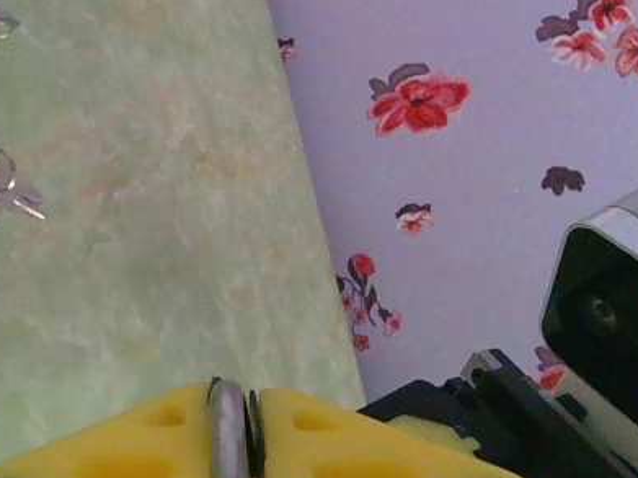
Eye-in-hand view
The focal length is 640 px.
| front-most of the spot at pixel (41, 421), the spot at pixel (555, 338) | spot at pixel (555, 338) |
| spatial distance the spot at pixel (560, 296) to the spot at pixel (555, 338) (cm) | 1.4 |
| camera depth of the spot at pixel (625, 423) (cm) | 17.1 |
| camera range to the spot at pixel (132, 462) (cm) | 7.1 |
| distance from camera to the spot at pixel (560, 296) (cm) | 15.3 |
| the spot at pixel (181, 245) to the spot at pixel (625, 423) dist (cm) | 32.3 |
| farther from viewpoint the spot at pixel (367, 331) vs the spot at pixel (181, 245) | spot at pixel (367, 331) |
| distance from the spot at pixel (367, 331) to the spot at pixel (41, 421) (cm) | 55.2 |
